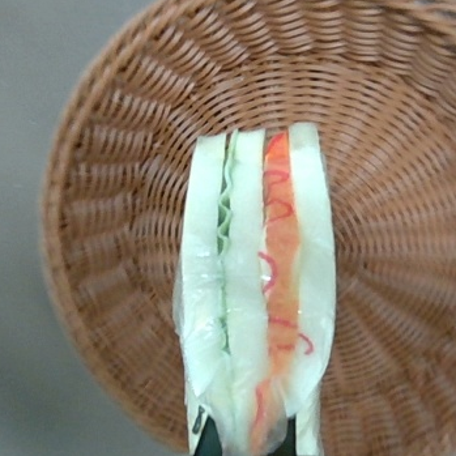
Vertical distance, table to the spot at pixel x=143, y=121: 2.5 centimeters
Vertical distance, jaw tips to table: 17.7 centimeters
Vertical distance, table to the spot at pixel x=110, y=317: 3.7 centimeters
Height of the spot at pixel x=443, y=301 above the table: 1.5 centimeters
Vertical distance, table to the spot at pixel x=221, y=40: 3.3 centimeters
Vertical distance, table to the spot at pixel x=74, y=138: 5.6 centimeters
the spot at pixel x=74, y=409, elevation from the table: 0.0 centimeters
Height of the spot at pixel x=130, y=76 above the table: 4.7 centimeters
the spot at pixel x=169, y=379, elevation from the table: 3.2 centimeters
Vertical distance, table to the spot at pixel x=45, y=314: 0.0 centimeters
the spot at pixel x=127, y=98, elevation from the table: 4.1 centimeters
